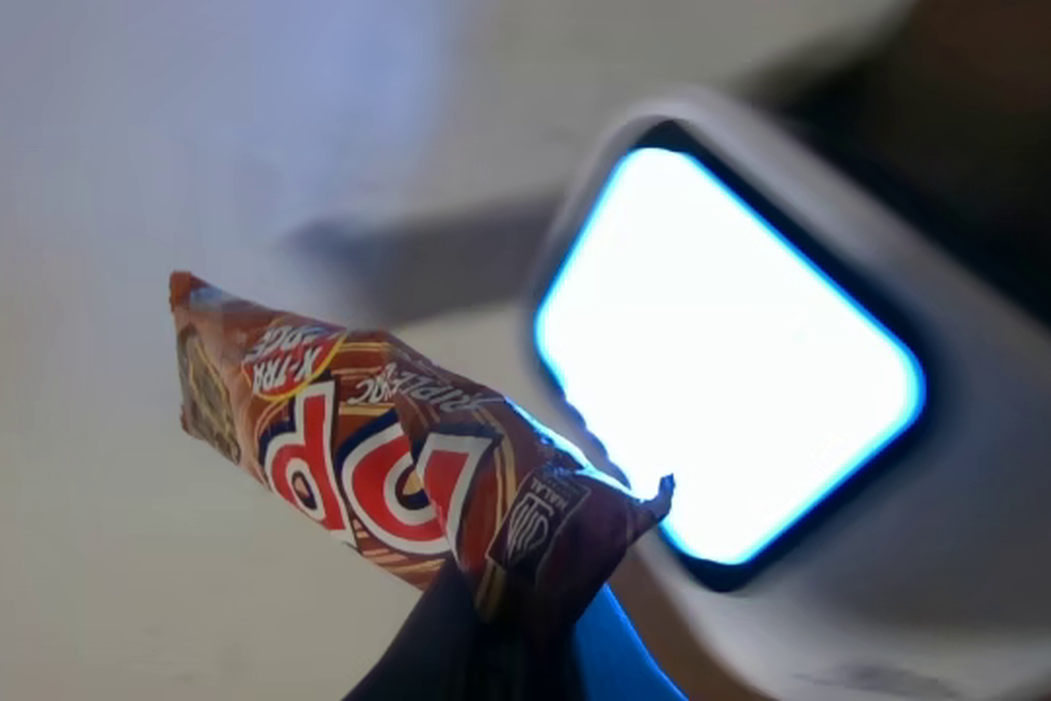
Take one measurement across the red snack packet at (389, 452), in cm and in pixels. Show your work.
Actual size ≈ 3.1 cm
Endpoints: (344, 540), (434, 365)
Size in pixels = √((434 − 344)² + (540 − 365)²) = 197 px
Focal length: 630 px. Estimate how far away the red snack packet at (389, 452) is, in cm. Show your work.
Depth = focal length × actual size / size in pixels = 630 × 3.1 / 197 = 9.9 cm
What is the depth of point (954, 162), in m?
0.159
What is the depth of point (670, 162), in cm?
12.7
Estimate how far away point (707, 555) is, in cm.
12.6
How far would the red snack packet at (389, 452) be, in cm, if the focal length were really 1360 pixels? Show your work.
Depth = focal length × actual size / size in pixels = 1360 × 3.1 / 197 = 21.4 cm
